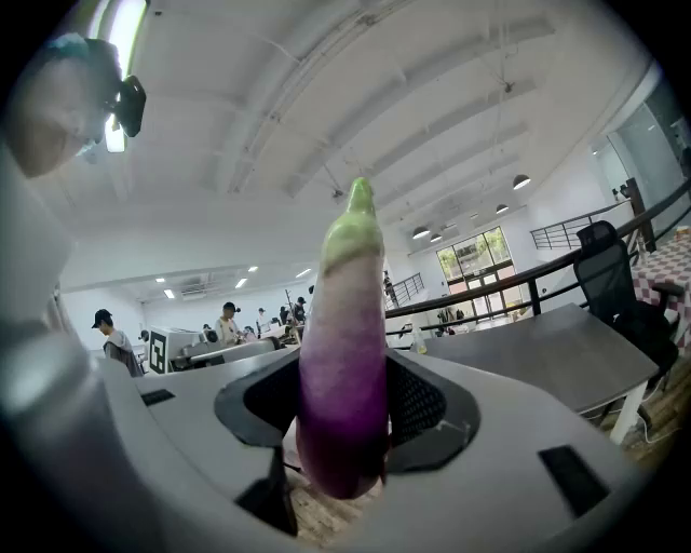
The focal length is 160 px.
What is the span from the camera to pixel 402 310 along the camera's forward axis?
4.698ft

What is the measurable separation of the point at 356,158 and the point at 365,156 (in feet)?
0.619

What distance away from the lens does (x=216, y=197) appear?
2.017 metres

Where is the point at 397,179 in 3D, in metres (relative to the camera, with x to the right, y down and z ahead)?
(1.379, -2.476, 4.032)

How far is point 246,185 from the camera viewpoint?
7.613 feet

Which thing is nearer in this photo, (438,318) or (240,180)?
(240,180)

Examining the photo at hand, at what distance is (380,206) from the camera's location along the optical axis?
4.967 meters

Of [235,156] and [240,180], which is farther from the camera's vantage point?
[240,180]

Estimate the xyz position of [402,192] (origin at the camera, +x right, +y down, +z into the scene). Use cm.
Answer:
(164.5, -233.1, 450.6)

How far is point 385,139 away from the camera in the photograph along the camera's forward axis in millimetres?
2597

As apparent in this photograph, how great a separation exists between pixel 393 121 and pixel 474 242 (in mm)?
7135

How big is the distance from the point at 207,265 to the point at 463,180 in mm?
6899

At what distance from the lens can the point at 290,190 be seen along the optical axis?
306.4 centimetres

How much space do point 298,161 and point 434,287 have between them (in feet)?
25.165

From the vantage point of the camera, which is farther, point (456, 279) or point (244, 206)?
point (456, 279)

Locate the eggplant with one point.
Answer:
(342, 358)

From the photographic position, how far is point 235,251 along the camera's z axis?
7.169 ft

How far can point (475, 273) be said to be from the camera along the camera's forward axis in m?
6.736
